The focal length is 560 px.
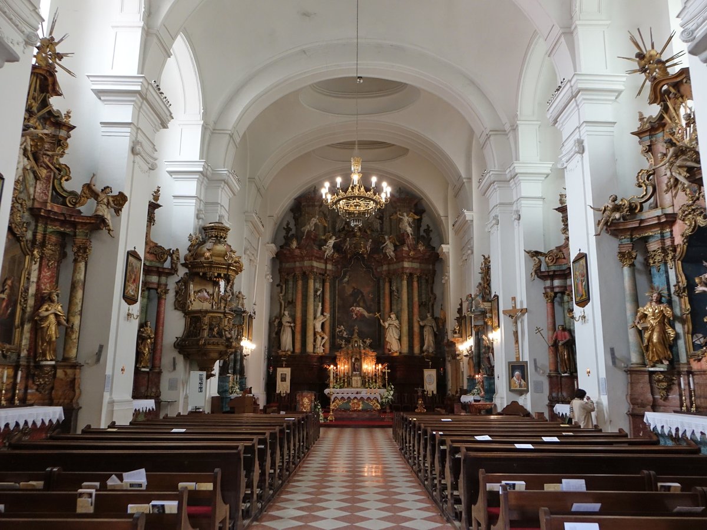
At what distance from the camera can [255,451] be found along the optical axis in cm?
508

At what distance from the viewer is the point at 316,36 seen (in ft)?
43.3

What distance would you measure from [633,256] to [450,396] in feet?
37.5

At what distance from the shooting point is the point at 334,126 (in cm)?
1850

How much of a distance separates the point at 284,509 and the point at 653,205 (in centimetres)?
625

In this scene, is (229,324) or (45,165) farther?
(229,324)

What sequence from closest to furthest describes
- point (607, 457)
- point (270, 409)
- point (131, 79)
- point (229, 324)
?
point (607, 457)
point (131, 79)
point (229, 324)
point (270, 409)

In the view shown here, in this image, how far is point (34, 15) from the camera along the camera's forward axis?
543 cm

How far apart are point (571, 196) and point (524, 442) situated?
4800 mm

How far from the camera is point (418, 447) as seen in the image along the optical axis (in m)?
7.75

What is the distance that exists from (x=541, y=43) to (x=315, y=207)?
13099 millimetres

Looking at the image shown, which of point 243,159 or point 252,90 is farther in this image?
point 243,159

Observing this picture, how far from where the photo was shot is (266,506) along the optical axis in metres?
5.71

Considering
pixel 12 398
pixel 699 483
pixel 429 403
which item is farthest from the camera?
pixel 429 403

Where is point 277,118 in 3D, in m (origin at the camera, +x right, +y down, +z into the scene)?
(-2.38, -4.57, 17.52)

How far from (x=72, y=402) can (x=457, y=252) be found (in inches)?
577

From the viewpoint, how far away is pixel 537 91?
1226cm

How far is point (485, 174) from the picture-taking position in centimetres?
1321

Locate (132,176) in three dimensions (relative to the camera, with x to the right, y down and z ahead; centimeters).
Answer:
(-341, -136, 867)

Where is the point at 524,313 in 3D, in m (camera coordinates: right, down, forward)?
(3.55, 1.01, 11.70)

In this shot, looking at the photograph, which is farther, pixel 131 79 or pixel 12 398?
pixel 131 79

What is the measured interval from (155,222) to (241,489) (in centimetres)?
895

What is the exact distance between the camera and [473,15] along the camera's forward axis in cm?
1202
